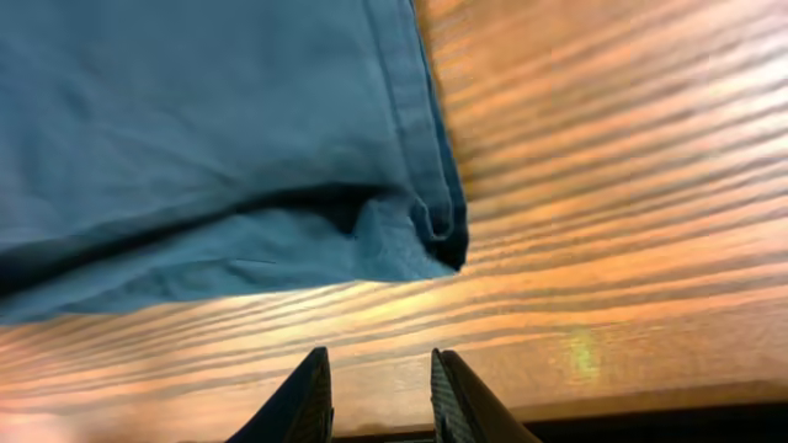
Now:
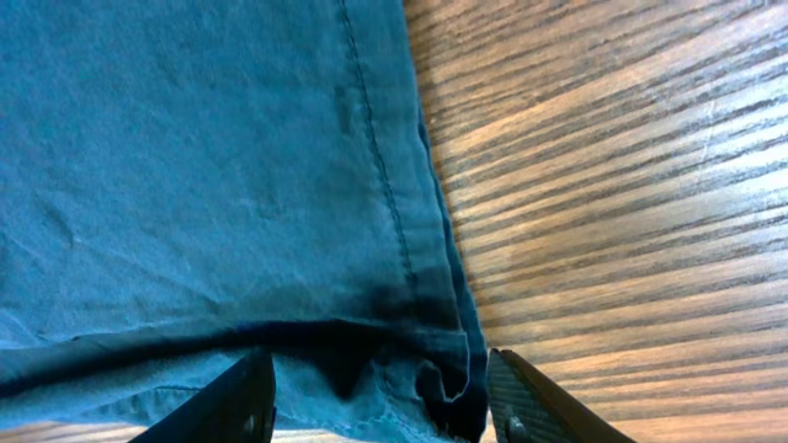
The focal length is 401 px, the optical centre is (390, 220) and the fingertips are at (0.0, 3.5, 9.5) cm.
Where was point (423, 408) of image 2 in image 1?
[415, 232]
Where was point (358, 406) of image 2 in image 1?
[361, 243]
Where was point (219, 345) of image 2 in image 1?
[235, 211]
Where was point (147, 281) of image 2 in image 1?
[164, 161]
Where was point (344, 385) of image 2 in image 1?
[346, 226]
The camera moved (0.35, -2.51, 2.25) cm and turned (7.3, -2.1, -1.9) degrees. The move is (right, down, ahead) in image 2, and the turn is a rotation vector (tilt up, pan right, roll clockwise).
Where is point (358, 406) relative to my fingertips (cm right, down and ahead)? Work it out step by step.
In image 1: (361, 243)
Lens distortion: small
Corrected for the turn = (361, 243) rotated by (-7.3, 2.1, 1.9) degrees = (374, 294)
Disparity in y = 294 - 406 = -112 px
Pixels from centre = 294 - 220 = 74 px
Depth = (focal length * move down - pixels from centre * move ahead) / disparity = (401 * (-2.51) - 74 * 2.25) / (-112) = (-1006.51 - 166.5) / (-112) = -1173.01 / (-112) = 10.5 cm
Right of the camera = (x - centre x) * depth / focal length = (358 - 390) * 10.5 / 401 = -0.8 cm
Down from the camera = (y - centre y) * depth / focal length = (406 - 220) * 10.5 / 401 = 4.9 cm
From the fingertips = (right, down, depth) - fingertips = (-0.8, 4.9, 10.5) - (0.0, 3.5, 9.5) = (-0.8, 1.4, 1.0) cm
Between the fingers? maybe
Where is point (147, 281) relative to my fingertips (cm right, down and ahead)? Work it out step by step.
In image 1: (164, 161)
Lens distortion: small
Corrected for the turn = (164, 161) rotated by (-7.3, 2.1, 1.9) degrees = (187, 206)
Disparity in y = 206 - 281 = -75 px
Pixels from centre = 206 - 220 = -14 px
Depth = (focal length * move down - pixels from centre * move ahead) / disparity = (401 * (-2.51) - (-14) * 2.25) / (-75) = (-1006.51 - (-31.5)) / (-75) = -975.01 / (-75) = 13.0 cm
Right of the camera = (x - centre x) * depth / focal length = (147 - 390) * 13.0 / 401 = -7.9 cm
Down from the camera = (y - centre y) * depth / focal length = (281 - 220) * 13.0 / 401 = 2.0 cm
From the fingertips = (right, down, depth) - fingertips = (-7.9, 2.0, 13.0) - (0.0, 3.5, 9.5) = (-7.9, -1.5, 3.5) cm
Between the fingers? no
